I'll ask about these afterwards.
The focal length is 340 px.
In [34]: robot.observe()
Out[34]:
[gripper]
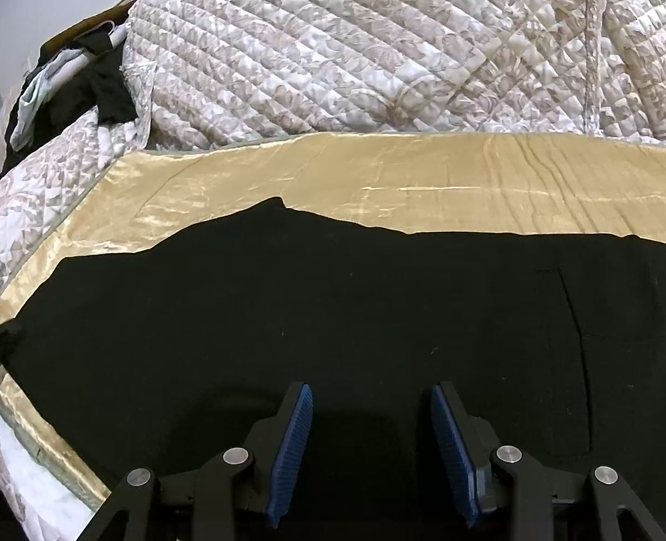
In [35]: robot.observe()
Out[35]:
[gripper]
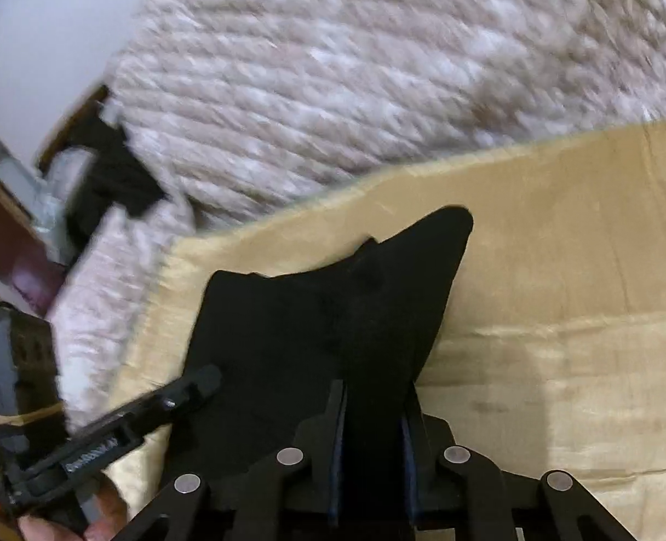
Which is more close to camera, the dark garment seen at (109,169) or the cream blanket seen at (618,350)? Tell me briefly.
Looks like the cream blanket.
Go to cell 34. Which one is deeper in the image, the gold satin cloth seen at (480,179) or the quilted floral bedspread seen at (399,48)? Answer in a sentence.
The more distant is the quilted floral bedspread.
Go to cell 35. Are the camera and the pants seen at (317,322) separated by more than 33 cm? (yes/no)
no
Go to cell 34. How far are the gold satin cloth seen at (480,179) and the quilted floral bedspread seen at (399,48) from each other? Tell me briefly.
About 26.3 cm apart.
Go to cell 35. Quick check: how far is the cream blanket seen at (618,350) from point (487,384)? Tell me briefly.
About 6.5 cm.
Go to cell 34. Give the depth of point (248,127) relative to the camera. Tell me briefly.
51.5 cm, roughly.
